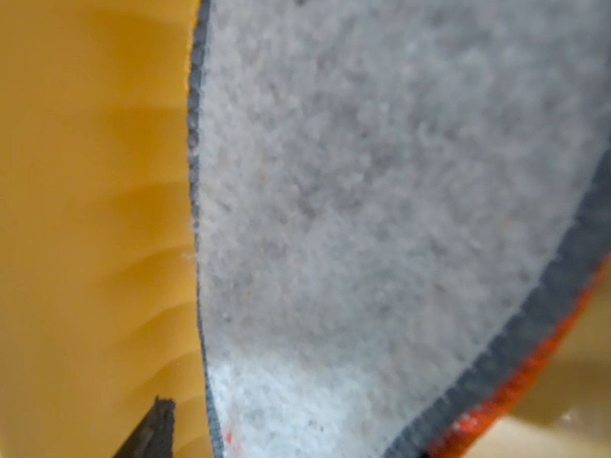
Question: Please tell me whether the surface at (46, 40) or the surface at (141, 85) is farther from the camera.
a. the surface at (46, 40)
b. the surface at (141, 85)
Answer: b. the surface at (141, 85)

